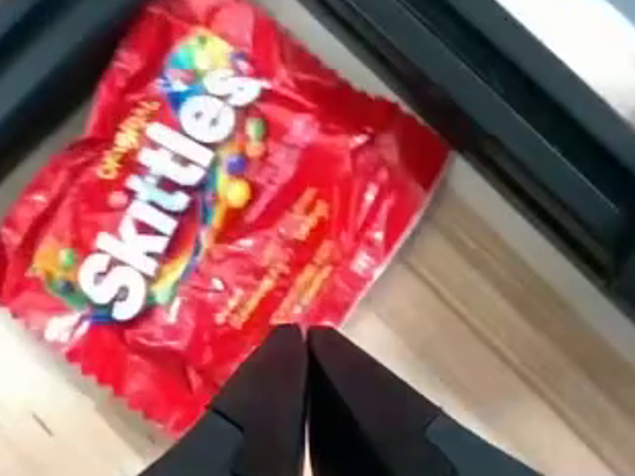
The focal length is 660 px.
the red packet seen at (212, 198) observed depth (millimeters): 132
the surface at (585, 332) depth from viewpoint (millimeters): 142
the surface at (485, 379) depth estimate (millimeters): 141
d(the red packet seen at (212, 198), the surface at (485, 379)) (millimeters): 68
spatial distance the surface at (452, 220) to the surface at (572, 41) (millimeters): 45
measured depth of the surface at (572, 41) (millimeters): 145
